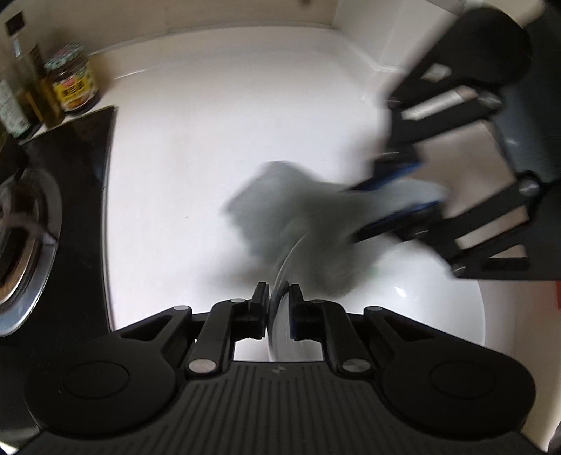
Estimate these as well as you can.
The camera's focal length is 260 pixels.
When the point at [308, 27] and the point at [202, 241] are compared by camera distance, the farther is the point at [308, 27].
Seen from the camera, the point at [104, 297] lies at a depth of 17.9 cm.
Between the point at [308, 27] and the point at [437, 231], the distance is 41.6 cm.
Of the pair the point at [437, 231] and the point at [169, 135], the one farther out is the point at [169, 135].
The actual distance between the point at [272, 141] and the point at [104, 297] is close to 22.9 cm.
